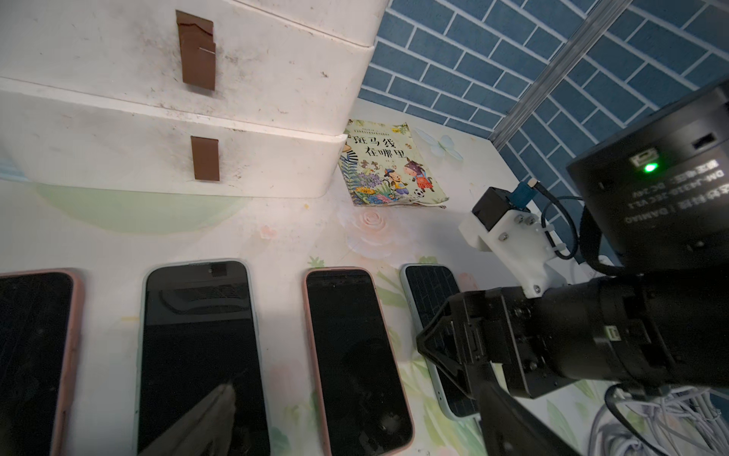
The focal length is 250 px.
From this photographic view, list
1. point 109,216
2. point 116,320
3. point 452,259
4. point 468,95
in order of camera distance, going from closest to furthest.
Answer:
point 116,320
point 109,216
point 452,259
point 468,95

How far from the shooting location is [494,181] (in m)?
0.556

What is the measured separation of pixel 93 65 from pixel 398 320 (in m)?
0.298

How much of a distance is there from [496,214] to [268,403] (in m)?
0.223

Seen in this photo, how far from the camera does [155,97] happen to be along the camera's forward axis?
7.39 inches

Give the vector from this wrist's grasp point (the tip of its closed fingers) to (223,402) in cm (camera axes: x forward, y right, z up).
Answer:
(-1.3, -4.3, 0.3)

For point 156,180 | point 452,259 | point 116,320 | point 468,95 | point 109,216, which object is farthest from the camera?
point 468,95

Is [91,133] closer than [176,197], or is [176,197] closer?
[91,133]

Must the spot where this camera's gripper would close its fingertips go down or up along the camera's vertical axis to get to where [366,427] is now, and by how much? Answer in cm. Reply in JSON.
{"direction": "down", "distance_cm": 8.0}

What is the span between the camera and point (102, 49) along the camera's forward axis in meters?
0.161

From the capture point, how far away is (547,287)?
194 millimetres

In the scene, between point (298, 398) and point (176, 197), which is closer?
point (298, 398)

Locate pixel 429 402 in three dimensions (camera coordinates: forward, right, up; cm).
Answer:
(23.1, 6.6, -13.4)

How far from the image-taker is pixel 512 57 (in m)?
0.557

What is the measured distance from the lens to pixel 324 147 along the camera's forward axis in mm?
258

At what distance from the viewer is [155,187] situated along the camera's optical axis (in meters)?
0.234

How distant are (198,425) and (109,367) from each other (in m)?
0.147

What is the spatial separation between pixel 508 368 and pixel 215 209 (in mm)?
271

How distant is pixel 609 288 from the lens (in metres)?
0.147

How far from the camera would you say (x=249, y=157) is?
0.240 m

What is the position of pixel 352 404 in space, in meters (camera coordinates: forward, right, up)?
(0.199, -0.003, -0.117)

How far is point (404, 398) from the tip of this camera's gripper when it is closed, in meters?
0.148

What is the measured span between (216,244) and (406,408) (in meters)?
0.213

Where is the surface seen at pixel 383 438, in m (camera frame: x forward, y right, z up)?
(0.195, 0.021, -0.139)

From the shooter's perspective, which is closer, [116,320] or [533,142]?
[116,320]

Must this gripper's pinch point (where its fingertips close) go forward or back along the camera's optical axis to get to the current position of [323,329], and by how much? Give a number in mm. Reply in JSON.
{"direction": "forward", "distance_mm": 125}

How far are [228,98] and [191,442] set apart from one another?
21.5 cm
